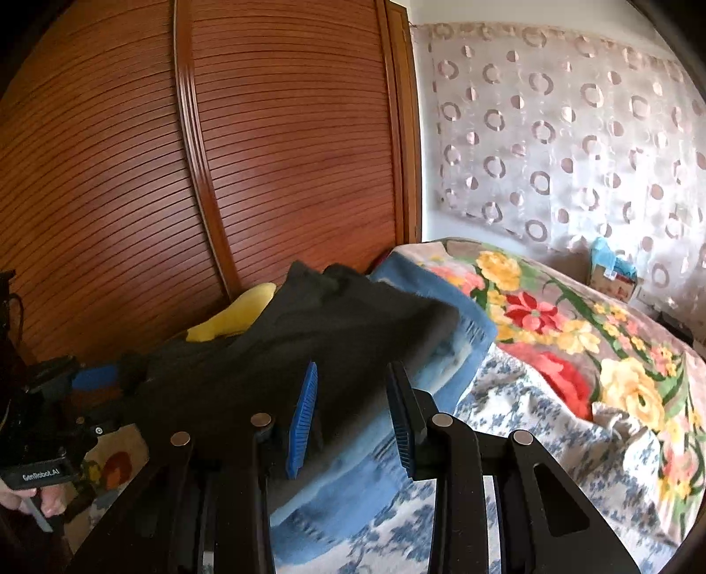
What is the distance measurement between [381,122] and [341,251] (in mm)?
548

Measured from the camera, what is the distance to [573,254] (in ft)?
3.60

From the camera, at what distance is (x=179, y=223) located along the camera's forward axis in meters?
0.59

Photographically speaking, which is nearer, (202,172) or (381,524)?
(381,524)

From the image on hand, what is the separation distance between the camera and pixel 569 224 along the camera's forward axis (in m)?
1.17

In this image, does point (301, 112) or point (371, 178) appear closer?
point (301, 112)

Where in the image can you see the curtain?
(573, 132)

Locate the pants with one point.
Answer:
[287, 344]

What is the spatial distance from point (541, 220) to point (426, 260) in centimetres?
101.5

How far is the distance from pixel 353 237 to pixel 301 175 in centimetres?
34.2

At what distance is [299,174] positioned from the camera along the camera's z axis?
31.03 inches

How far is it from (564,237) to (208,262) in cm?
175.7

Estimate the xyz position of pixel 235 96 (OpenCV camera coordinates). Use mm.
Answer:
(-304, -555, 531)

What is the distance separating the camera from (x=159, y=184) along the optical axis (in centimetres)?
50.9

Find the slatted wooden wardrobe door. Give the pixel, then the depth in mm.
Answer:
[264, 154], 680 mm

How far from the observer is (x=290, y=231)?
853mm

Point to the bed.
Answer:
[529, 397]

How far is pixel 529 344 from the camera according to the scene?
23.41 inches

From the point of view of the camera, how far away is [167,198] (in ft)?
1.77

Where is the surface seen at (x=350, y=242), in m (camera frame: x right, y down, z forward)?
(0.001, -0.247, 1.061)

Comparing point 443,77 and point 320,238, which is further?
point 443,77
